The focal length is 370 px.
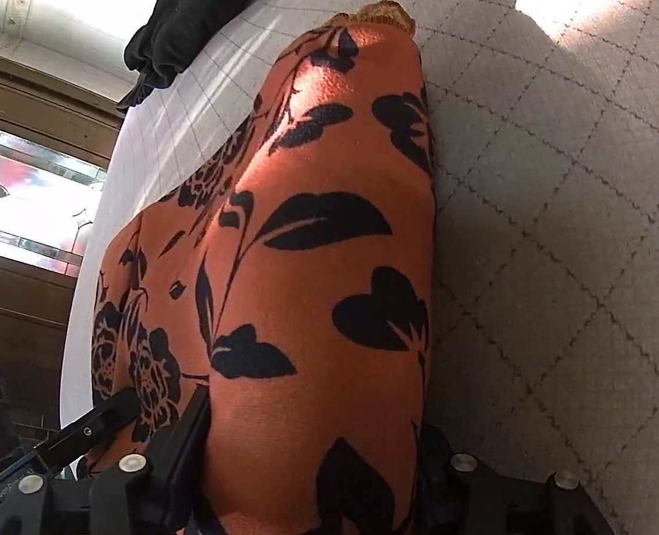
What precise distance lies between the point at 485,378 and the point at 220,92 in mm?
347

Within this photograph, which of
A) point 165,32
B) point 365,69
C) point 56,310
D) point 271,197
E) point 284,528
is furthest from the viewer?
point 56,310

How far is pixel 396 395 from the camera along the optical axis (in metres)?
0.078

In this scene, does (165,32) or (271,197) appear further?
(165,32)

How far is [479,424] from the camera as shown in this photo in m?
0.096

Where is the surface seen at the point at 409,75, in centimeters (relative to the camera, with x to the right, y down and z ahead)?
(3.1, -7.1, 12.0)

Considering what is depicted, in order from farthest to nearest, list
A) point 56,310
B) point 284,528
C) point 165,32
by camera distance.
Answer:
1. point 56,310
2. point 165,32
3. point 284,528

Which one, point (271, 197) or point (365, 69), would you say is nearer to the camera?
point (271, 197)

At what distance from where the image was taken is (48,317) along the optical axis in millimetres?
795

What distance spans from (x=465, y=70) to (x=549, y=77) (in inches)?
1.56

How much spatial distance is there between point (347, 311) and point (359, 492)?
0.041 m

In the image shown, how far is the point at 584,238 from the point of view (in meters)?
0.090

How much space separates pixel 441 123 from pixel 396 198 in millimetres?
65

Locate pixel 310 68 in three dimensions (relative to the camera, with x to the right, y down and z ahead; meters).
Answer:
(-0.005, -0.072, 0.118)

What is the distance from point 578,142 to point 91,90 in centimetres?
126.9

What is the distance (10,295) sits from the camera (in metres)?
0.712

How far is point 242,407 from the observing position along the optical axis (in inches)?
3.02

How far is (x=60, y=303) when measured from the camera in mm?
822

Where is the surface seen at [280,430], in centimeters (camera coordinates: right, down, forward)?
(-1.0, 3.5, 7.2)

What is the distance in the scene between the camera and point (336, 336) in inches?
3.10

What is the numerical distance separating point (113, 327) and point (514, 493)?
8.82 inches

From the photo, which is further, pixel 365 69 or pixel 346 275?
pixel 365 69

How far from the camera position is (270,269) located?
3.37 inches
